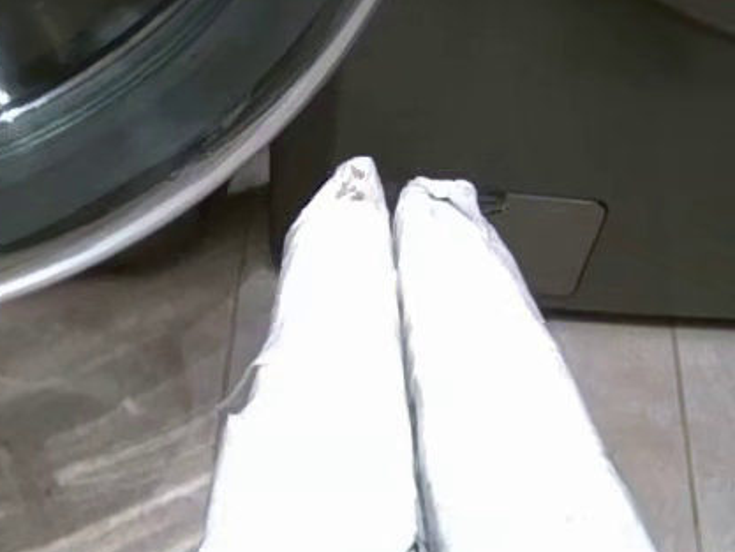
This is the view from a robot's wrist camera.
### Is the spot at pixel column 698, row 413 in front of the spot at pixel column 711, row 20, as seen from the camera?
No.

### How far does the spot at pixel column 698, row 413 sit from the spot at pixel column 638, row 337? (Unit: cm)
7.2

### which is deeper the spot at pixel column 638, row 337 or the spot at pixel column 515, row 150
spot at pixel column 638, row 337

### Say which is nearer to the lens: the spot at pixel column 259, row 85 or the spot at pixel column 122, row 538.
spot at pixel column 259, row 85

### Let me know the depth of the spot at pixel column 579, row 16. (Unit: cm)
64.2

